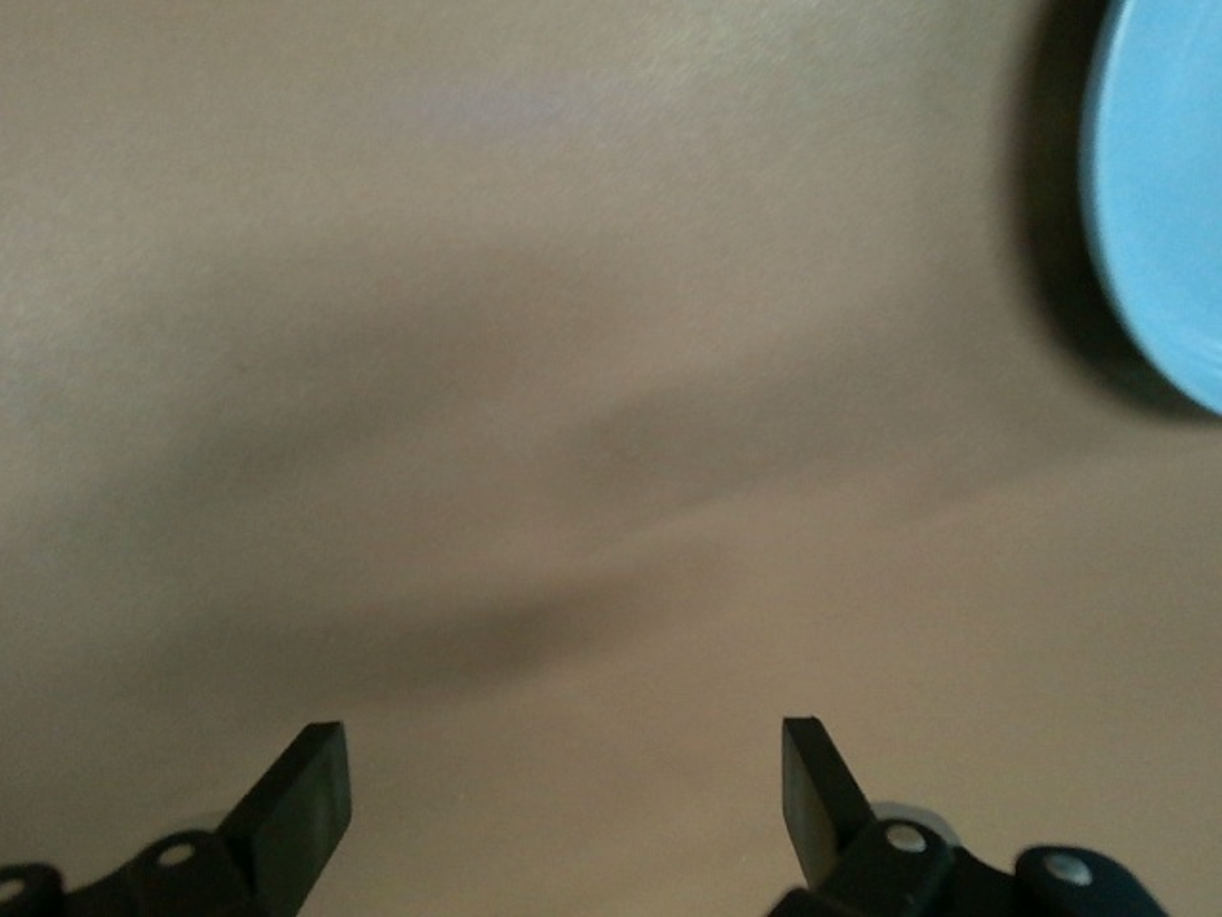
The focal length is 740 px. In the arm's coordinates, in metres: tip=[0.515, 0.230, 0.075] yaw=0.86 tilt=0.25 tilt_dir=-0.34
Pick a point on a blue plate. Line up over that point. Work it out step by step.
Blue plate: at (1152, 144)
Going straight down, the gripper lands at: (555, 560)
Error right in the picture ≈ 0.175 m
Error up in the picture ≈ 0.125 m
Picture right, in the arm's axes = (cos(yaw), sin(yaw)) = (cos(0.86), sin(0.86)) = (0.652, 0.758)
Picture up, in the arm's axes = (-sin(yaw), cos(yaw)) = (-0.758, 0.652)
Move = error right * picture right + error up * picture up = 0.175 * (0.652, 0.758) + 0.125 * (-0.758, 0.652) = (0.019, 0.214) m
New position = tip + move = (0.515, 0.230) + (0.019, 0.214) = (0.534, 0.444) m
Length of the move = sqrt(0.019^2 + 0.214^2) = 0.215 m
Lined up before moving (within 0.02 m)? 0.215 >= 0.02, so no
